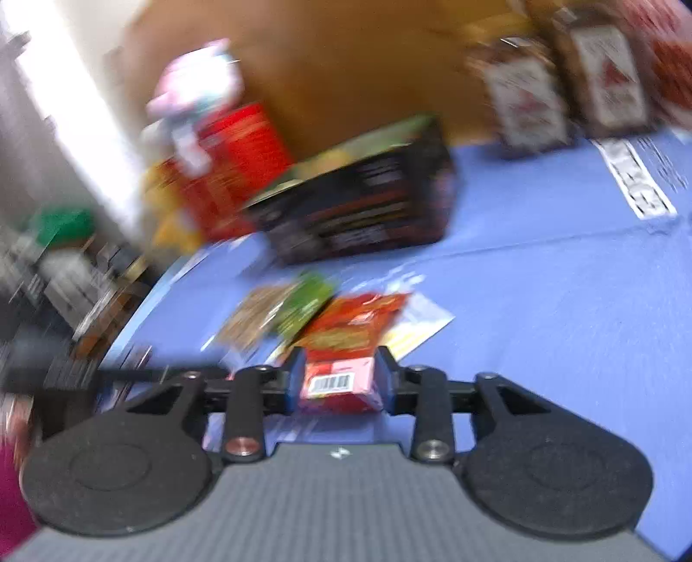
- Estimate the distance between the camera and the crackers @ <255, 316>. Answer in m.
- approximately 0.275 meters
- Can you tell how far the point at <472, 274> is from the camera? Answer in m.
- approximately 0.197 meters
- Estimate the distance that separates the point at <472, 274> and the crackers @ <255, 316>. Answer in m.
- approximately 0.181 meters
- what depth is the point at <166, 118> at
Answer in m.
- approximately 0.385 meters
- how far apart the red bag @ <355, 324> and the small pink snack packet @ <340, 383>
Answer in m.
- approximately 0.060 meters
- How far is the red bag @ <355, 324> from me, looking through this camera? Answer in m.
- approximately 0.208 meters
- how far away is the small pink snack packet @ <340, 383> from the camera in this shot
Answer in m.
- approximately 0.153 meters
- Which is at a greater distance from the camera, the point at <526, 55> or the point at <432, 475>?
- the point at <526, 55>
